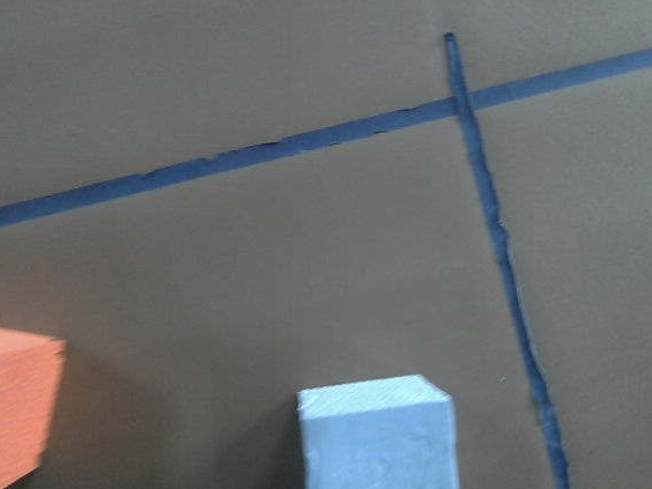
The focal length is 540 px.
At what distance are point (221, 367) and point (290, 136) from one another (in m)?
0.120

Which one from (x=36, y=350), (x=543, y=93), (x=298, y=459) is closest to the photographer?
(x=36, y=350)

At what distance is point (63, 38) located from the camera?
10.70 inches

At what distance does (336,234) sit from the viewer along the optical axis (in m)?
0.272

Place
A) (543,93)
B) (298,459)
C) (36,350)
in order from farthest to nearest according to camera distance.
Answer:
(543,93) > (298,459) > (36,350)

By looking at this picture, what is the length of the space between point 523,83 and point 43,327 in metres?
0.272

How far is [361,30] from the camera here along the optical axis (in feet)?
0.922

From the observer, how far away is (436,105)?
280 millimetres

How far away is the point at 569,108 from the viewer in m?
0.284

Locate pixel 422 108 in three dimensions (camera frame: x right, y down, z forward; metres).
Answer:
(0.050, -0.071, 0.280)

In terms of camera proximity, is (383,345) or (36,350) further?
(383,345)

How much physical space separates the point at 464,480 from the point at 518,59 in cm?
21.9

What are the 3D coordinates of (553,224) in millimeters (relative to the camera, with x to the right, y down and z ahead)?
(118, -10, 279)

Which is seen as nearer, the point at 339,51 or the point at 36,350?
the point at 36,350

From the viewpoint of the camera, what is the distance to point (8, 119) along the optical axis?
0.267 metres

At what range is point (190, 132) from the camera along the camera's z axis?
27.2cm

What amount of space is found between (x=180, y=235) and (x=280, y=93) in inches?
3.47

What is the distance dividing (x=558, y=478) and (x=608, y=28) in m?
0.238

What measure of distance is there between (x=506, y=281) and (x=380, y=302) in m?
0.066

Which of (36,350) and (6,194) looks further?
(6,194)

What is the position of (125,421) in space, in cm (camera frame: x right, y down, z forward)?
(-9.6, 8.5, 25.9)

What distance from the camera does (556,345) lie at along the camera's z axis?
27.4cm

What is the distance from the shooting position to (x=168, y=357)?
0.263 meters
